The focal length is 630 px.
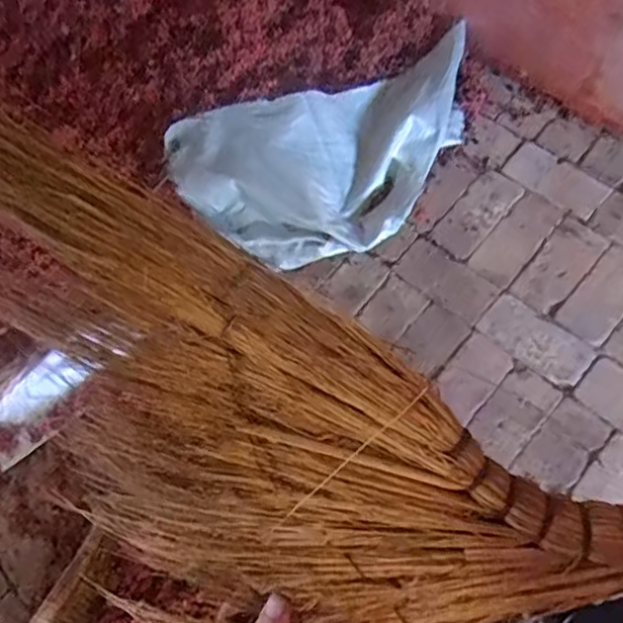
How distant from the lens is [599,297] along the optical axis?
1.344 metres

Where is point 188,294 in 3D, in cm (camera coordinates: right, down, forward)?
(-7.2, -1.0, 36.9)

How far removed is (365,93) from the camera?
150.6cm

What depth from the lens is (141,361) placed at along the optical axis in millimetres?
380

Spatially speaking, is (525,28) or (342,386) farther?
(525,28)

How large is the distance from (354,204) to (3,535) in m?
1.062

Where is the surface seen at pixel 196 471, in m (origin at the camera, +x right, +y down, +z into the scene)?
(-0.072, 0.101, 0.397)

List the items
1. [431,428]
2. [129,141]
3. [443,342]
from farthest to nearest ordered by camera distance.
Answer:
[129,141]
[443,342]
[431,428]

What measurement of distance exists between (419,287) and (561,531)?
1.066 m

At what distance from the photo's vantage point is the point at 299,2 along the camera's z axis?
1593 mm

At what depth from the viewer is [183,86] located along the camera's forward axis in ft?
5.161

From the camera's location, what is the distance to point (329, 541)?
38.7 cm

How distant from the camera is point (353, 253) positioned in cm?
145.7

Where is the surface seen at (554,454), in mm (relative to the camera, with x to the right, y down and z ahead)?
(479, 282, 1241)

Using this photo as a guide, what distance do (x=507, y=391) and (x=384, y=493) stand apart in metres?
0.982

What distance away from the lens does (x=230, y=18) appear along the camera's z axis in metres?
1.606

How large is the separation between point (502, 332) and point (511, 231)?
0.861ft

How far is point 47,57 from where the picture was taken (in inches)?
67.47

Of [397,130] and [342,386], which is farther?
[397,130]

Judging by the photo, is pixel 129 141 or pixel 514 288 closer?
pixel 514 288

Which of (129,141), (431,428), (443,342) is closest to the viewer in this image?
(431,428)

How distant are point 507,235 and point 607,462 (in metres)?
0.531

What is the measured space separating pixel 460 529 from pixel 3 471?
132.0cm
